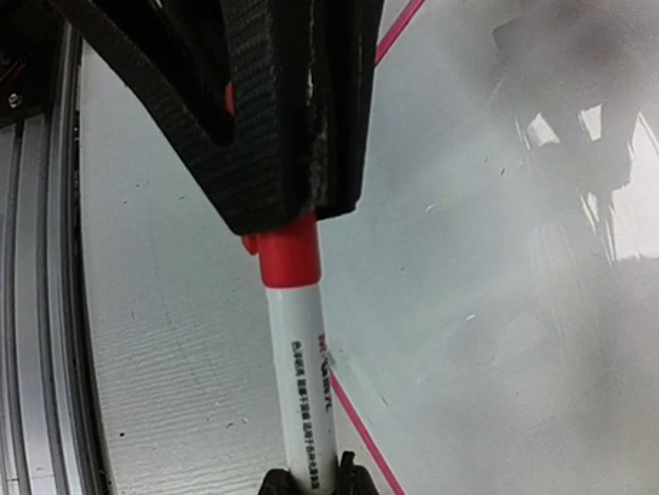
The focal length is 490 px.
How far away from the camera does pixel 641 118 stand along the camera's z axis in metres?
0.145

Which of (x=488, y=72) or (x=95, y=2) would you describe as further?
(x=488, y=72)

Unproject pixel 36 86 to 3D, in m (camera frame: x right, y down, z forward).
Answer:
(-0.264, -0.145, 0.374)

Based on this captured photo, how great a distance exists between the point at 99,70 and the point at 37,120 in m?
0.077

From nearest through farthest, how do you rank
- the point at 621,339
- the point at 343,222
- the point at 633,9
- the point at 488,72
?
the point at 633,9, the point at 621,339, the point at 488,72, the point at 343,222

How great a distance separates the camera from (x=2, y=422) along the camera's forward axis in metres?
0.267

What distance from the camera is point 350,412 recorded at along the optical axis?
0.259 metres

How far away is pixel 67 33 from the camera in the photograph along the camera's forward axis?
0.414 metres

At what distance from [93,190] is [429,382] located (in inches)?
11.16

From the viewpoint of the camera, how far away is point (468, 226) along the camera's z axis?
20.0cm

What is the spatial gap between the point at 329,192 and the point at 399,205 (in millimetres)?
147

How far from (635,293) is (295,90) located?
150 millimetres

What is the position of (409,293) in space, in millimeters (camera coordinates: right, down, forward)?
(37, 21, 225)

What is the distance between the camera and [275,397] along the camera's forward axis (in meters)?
0.289

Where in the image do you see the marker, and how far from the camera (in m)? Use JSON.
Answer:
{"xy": [300, 384], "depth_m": 0.086}

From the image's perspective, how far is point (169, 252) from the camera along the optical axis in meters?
0.329

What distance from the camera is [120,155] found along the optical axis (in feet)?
1.195

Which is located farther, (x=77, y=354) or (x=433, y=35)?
(x=77, y=354)
